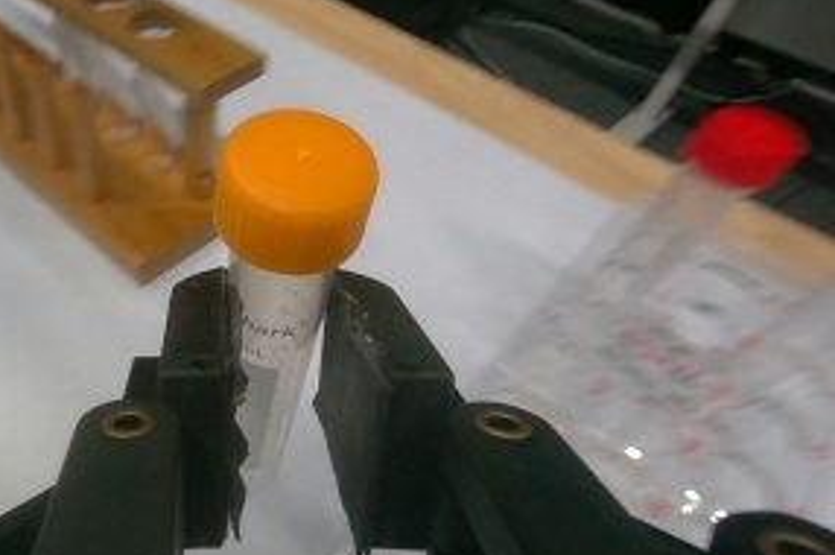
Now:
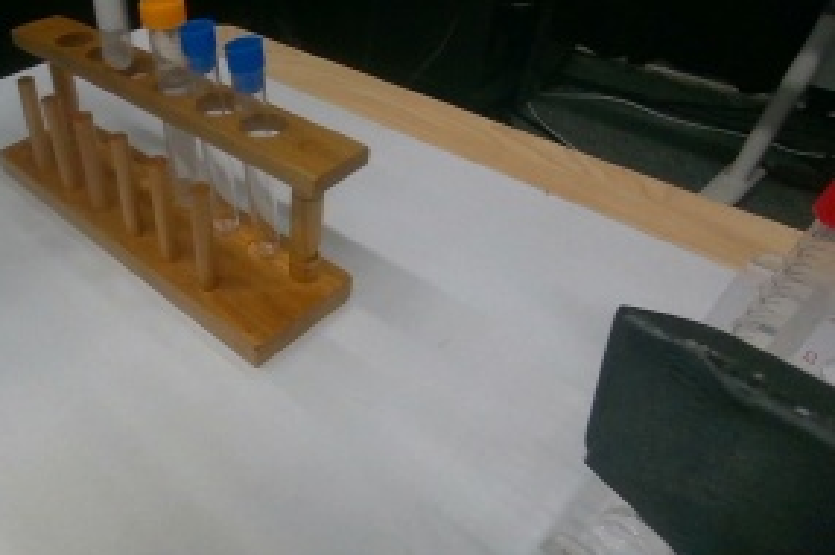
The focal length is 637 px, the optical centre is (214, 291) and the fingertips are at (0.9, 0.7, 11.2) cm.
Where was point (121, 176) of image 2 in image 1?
[1, 72]
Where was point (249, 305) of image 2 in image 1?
[138, 221]
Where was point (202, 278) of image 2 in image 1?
[87, 190]
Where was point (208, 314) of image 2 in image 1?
[94, 229]
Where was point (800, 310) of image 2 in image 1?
[664, 249]
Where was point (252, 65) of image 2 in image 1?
out of view
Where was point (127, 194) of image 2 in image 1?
[8, 93]
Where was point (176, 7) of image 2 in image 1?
out of view
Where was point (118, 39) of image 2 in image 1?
out of view
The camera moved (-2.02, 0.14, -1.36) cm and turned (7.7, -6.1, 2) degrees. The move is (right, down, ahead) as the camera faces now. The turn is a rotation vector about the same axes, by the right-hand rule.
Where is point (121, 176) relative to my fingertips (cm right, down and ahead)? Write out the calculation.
In image 1: (1, 72)
Lens distortion: small
With the camera's turn undone = (1, 72) rotated by (-7.7, 6.1, -2) degrees = (75, 175)
Parallax in x = 75 - 121 = -46 px
Pixels from centre = 75 - 214 = -139 px
Depth = (focal length · move right - pixels from centre · move ahead) / parallax = (637 · (-2.02) - (-139) · (-1.36)) / (-46) = (-1286.74 - 189.04) / (-46) = -1475.78 / (-46) = 32.1 cm
Right of the camera = (x - centre x) · depth / focal length = (121 - 214) · 32.1 / 637 = -4.7 cm
Down from the camera = (y - centre y) · depth / focal length = (176 - 291) · 32.1 / 637 = -5.8 cm
Offset = (right, down, depth) - fingertips = (-4.7, -5.8, 32.1) - (0.9, 0.7, 11.2) = (-5.6, -6.5, 20.9) cm
Between the fingers? no
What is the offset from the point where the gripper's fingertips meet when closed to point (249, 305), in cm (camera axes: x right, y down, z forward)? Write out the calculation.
In image 1: (138, 221)
Lens distortion: small
With the camera's turn undone = (138, 221) rotated by (-7.7, 6.1, -2) degrees = (206, 309)
Parallax in x = 206 - 249 = -43 px
Pixels from centre = 206 - 214 = -8 px
Depth = (focal length · move right - pixels from centre · move ahead) / parallax = (637 · (-2.02) - (-8) · (-1.36)) / (-43) = (-1286.74 - 10.88) / (-43) = -1297.62 / (-43) = 30.2 cm
Right of the camera = (x - centre x) · depth / focal length = (249 - 214) · 30.2 / 637 = 1.7 cm
Down from the camera = (y - centre y) · depth / focal length = (305 - 291) · 30.2 / 637 = 0.7 cm
Offset = (right, down, depth) - fingertips = (1.7, 0.7, 30.2) - (0.9, 0.7, 11.2) = (0.8, 0.0, 19.0) cm
Between the fingers? no
